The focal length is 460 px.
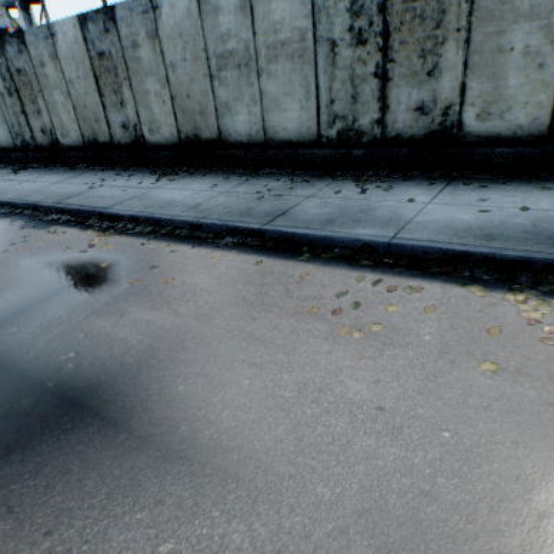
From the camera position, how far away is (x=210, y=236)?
729 cm

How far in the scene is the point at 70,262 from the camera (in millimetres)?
7018

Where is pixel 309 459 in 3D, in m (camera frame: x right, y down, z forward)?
(0.22, 1.26, 3.05)

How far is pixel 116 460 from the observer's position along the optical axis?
3.17 meters

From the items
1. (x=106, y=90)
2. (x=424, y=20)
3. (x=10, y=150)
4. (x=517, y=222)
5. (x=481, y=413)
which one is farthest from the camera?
(x=10, y=150)

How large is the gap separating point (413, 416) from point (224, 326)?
7.12 ft

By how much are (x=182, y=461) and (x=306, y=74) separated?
7.54m

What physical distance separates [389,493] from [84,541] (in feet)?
6.28

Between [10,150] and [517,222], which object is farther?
[10,150]

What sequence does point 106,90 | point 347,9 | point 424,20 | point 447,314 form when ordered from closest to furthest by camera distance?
1. point 447,314
2. point 424,20
3. point 347,9
4. point 106,90

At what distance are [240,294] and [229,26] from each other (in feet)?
20.3

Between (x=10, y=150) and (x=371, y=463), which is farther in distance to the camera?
(x=10, y=150)

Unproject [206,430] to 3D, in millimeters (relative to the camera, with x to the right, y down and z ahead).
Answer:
(-552, 1195, 3378)

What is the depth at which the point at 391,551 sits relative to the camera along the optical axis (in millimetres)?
2404

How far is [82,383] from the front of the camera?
161 inches

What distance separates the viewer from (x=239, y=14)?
353 inches

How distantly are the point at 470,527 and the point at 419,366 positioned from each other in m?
1.51

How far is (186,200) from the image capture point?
8.65 m

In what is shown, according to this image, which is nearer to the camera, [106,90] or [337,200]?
[337,200]

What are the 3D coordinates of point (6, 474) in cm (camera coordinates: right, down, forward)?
(-203, 148, 312)

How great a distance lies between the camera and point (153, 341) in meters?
4.63

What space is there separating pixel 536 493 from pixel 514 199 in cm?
487

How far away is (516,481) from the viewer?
2.76 meters
